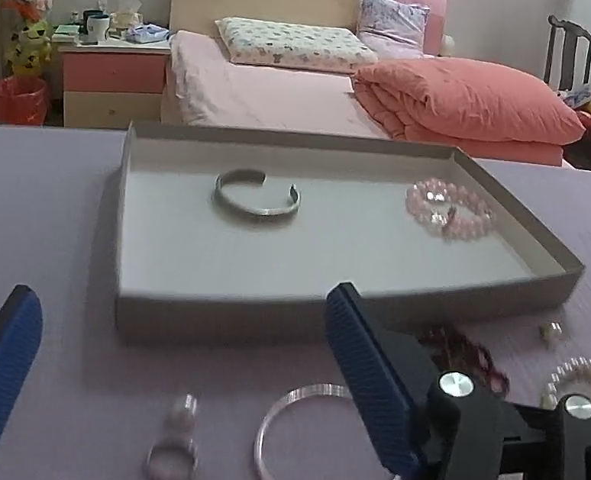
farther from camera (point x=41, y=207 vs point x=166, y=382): point x=41, y=207
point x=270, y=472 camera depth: 19cm
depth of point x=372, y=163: 44cm
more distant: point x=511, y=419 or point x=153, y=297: point x=153, y=297
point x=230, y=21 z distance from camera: 189cm
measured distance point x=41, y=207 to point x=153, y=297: 15cm
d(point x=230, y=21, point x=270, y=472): 201cm
